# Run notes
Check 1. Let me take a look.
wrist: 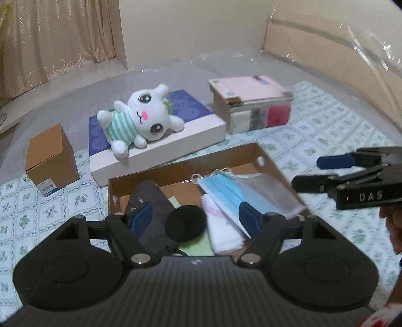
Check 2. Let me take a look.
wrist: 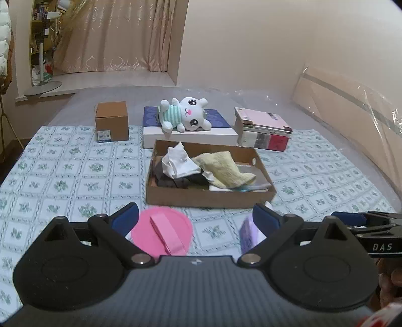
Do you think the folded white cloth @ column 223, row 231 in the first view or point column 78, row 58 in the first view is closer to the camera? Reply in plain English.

The folded white cloth @ column 223, row 231 in the first view is closest.

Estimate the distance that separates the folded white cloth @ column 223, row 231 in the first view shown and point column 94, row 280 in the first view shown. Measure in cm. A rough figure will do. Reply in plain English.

Around 29 centimeters, point to point.

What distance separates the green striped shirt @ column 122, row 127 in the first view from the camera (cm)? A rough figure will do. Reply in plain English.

Depth: 38 centimeters.

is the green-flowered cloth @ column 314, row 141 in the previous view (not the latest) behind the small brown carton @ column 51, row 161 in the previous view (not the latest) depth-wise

Yes.

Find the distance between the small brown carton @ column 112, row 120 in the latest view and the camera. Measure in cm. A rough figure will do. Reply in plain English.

About 61 centimeters.

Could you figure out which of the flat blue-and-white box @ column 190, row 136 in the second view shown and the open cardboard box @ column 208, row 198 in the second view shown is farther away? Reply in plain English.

The farther one is the flat blue-and-white box.

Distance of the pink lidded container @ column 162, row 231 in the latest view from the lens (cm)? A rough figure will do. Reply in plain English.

Approximately 24 centimeters.

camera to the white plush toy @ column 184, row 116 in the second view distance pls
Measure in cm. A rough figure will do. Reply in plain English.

Around 64 centimeters.

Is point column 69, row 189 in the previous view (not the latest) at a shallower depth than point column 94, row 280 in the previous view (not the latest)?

No.

